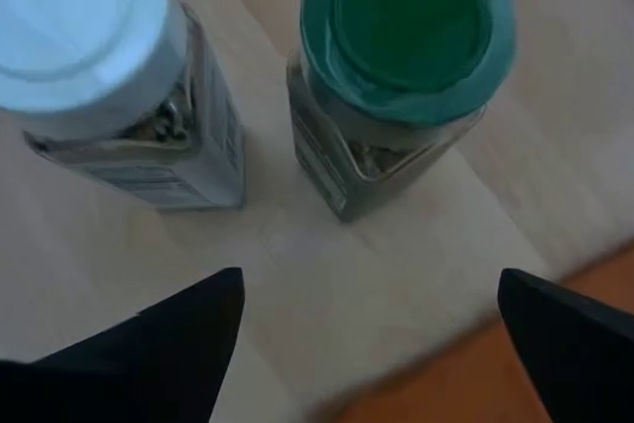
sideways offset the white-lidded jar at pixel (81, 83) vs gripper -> Roughly 0.057 m left for the white-lidded jar at pixel (81, 83).
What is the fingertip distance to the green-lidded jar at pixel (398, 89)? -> 0.056 m from the fingertips.
